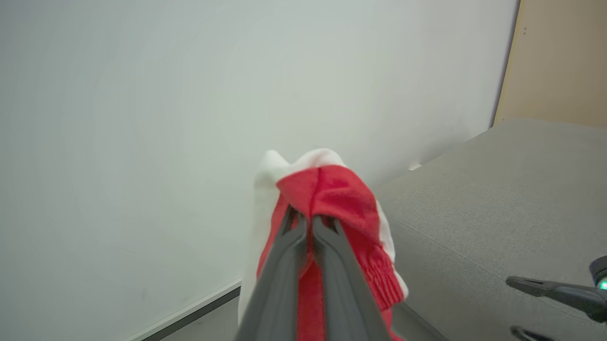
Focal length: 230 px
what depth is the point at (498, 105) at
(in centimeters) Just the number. 133.7
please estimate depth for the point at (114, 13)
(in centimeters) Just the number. 42.2
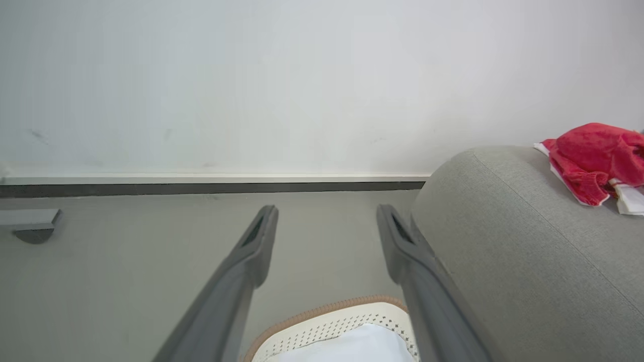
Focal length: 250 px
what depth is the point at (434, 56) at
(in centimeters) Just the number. 61.0
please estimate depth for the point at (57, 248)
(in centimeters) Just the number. 50.0
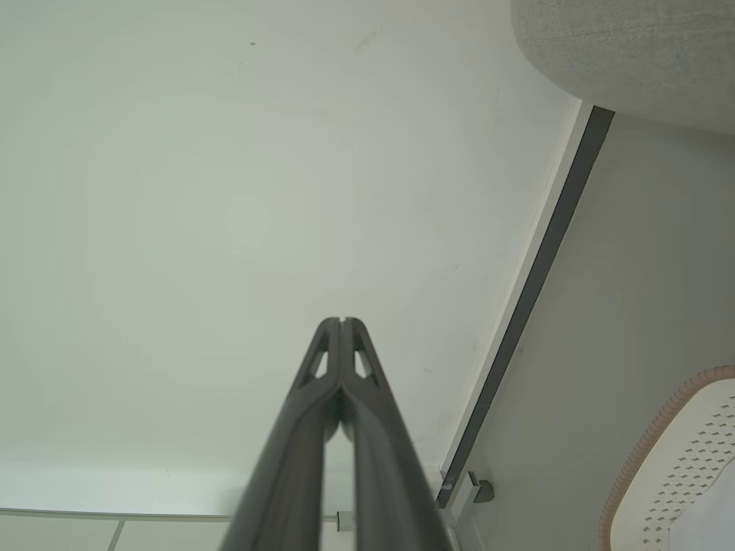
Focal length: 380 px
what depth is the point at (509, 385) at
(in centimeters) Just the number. 89.4
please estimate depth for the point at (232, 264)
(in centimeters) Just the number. 70.8
